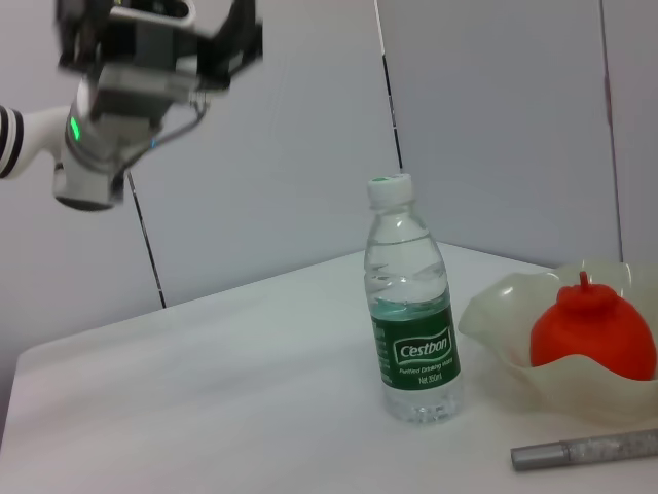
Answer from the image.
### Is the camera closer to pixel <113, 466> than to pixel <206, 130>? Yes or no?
yes

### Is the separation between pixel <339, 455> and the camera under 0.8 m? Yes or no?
yes

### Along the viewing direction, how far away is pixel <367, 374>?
0.555 m

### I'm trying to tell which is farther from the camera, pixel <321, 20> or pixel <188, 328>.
pixel <321, 20>

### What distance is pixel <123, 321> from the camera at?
0.856 m

